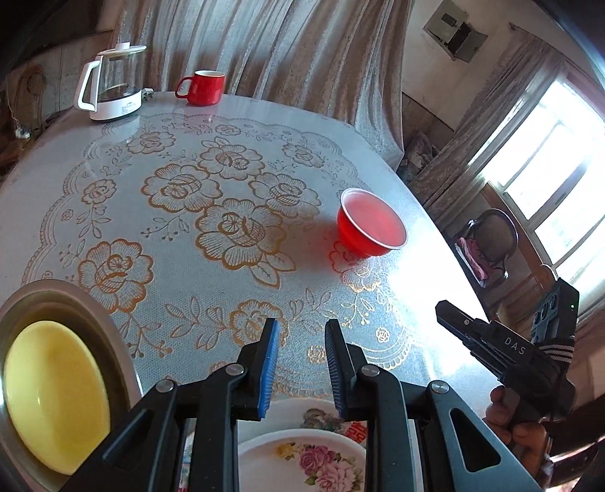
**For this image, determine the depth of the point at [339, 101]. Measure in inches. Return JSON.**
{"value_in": 53.5}

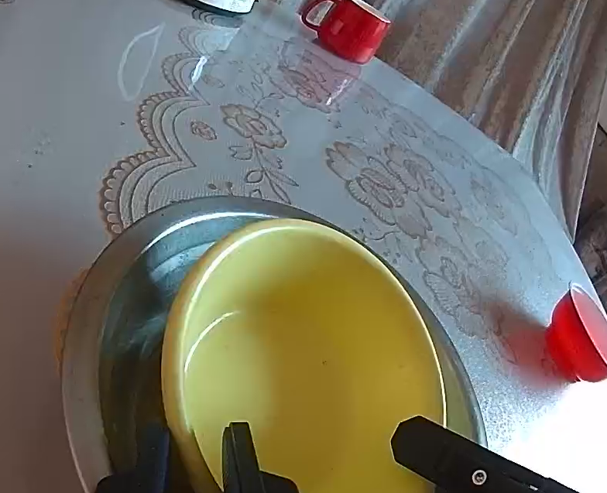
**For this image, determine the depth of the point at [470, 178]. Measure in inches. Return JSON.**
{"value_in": 24.6}

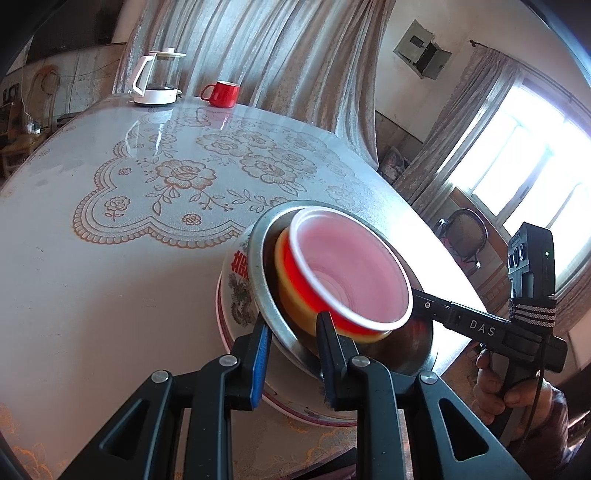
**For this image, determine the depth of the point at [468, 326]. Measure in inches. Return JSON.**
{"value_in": 4.5}

